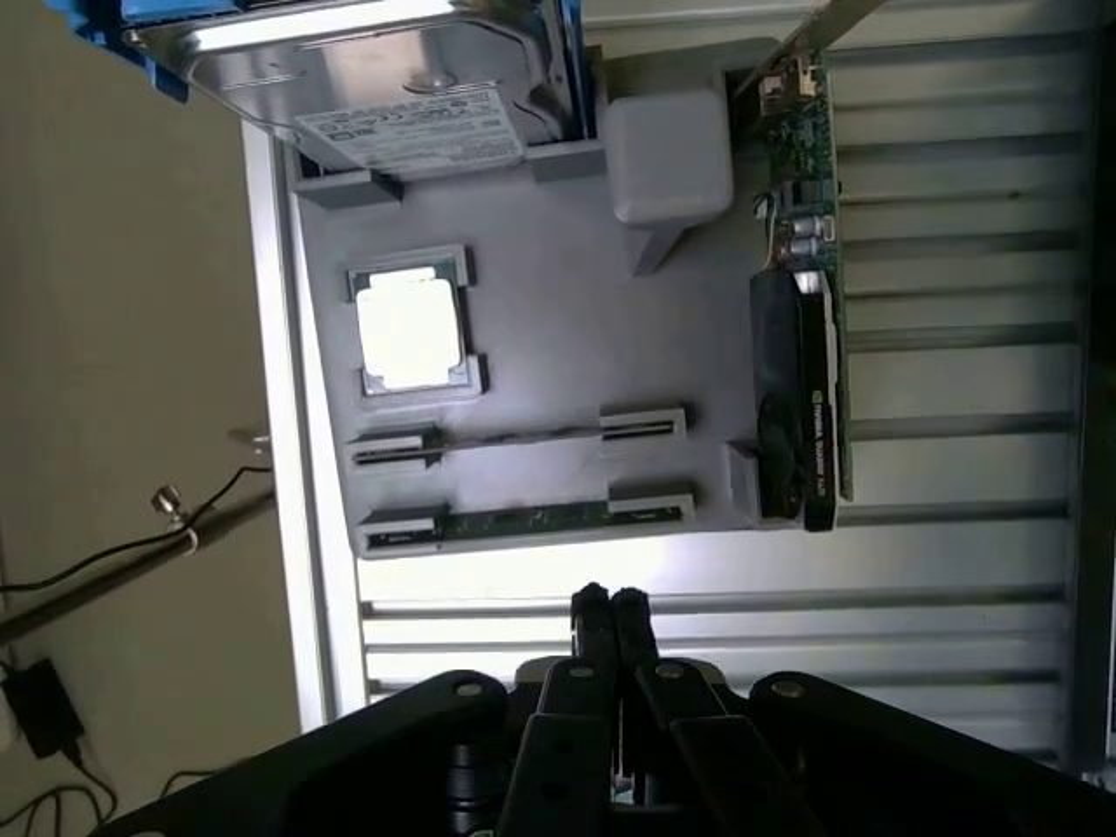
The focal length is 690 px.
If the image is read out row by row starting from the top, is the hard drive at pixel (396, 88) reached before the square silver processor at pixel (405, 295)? yes
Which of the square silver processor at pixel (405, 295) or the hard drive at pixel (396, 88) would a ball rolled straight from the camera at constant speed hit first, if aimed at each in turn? the hard drive
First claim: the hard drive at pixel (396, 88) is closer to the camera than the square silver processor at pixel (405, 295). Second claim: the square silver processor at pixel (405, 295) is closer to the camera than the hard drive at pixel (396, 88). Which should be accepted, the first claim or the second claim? the first claim
